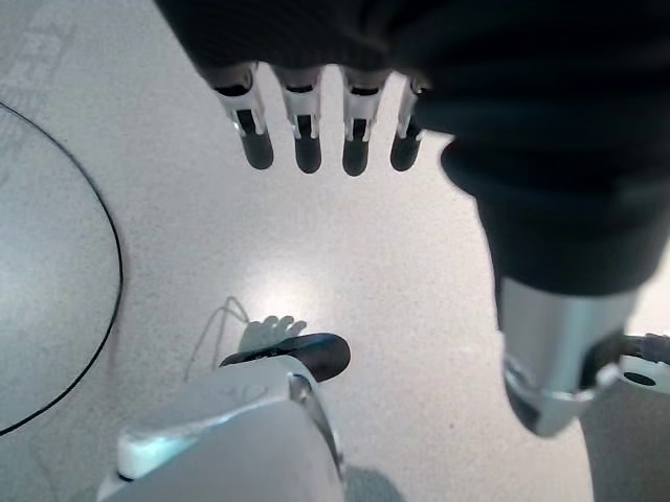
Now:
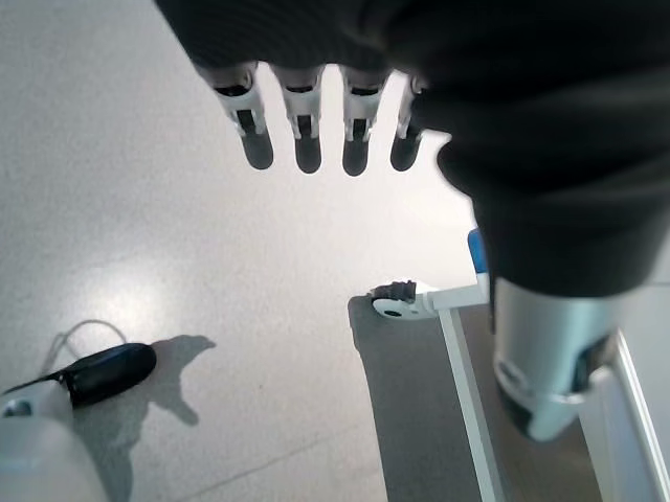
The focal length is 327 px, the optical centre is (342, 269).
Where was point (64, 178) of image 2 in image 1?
[299, 176]
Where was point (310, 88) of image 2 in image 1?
on the gripper
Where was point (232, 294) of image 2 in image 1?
[430, 309]
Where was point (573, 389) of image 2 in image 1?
on the gripper
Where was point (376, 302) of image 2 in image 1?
hidden
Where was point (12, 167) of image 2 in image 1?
hidden
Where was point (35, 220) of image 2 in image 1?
[273, 210]
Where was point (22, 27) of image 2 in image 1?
hidden
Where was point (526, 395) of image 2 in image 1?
on the gripper
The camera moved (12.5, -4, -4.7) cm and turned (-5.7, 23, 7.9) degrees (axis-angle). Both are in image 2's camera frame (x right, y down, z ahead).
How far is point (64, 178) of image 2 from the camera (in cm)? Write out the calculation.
Match in image 1: (299, 176)
Lens distortion: small
Without the rotation = (299, 176) rotated by (5.7, -23, -7.9) degrees = (126, 139)
Shift in x = 126 − 64 = 62 px
Pixels from centre = 126 − 342 = -216 px
Depth = (focal length × move right − pixels from centre × move ahead) / shift = (327 × 12.5 − (-216) × (-4.7)) / 62 = (4087.5 − 1015.2) / 62 = 3072.3 / 62 = 49.6 cm
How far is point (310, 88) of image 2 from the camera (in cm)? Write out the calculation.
Match in image 1: it moves with the camera, so can't triangulate
Depth ≈ 12.5 cm
